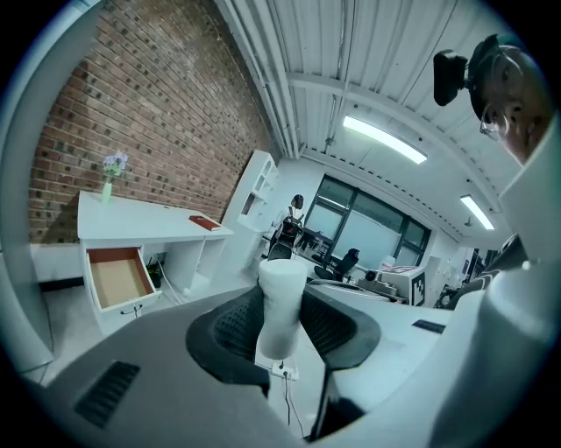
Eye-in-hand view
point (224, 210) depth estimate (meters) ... 2.205
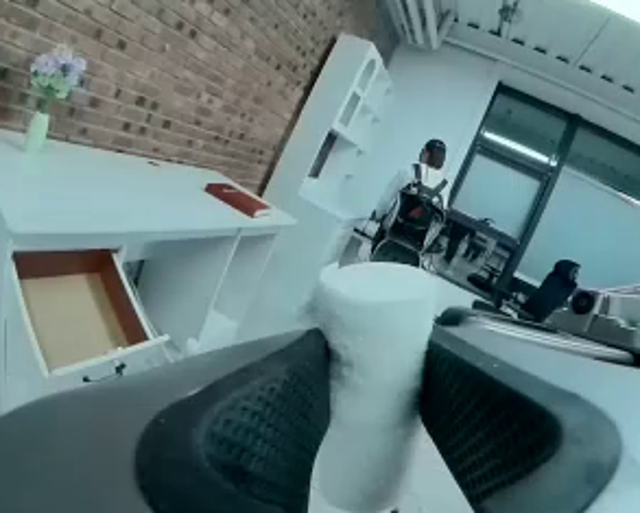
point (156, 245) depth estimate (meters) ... 1.626
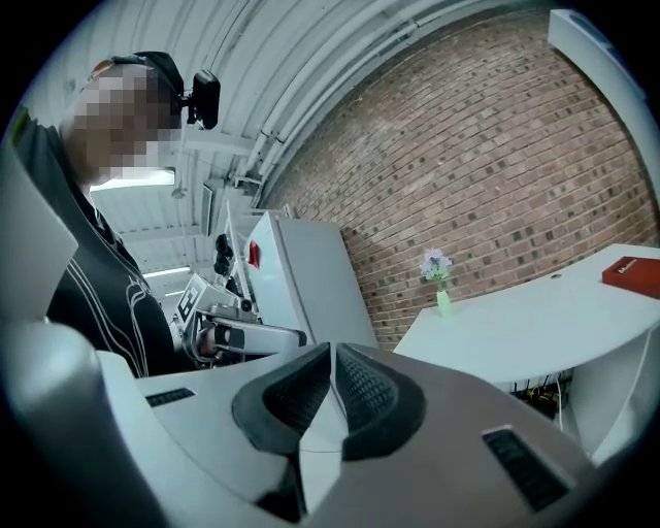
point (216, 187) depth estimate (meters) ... 1.679
